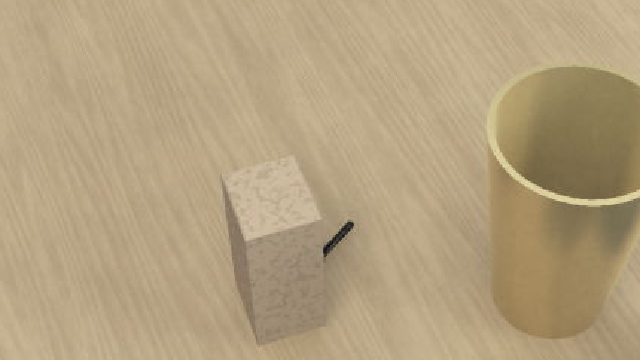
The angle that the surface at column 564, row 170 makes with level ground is 84°.
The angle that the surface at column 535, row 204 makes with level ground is 84°.
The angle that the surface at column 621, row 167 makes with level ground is 84°.
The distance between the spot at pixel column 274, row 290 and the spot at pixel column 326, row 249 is 65mm.
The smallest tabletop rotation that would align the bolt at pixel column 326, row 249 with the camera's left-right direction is 53°.
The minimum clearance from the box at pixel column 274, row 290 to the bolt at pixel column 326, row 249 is 5mm.
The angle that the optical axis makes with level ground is 51°.
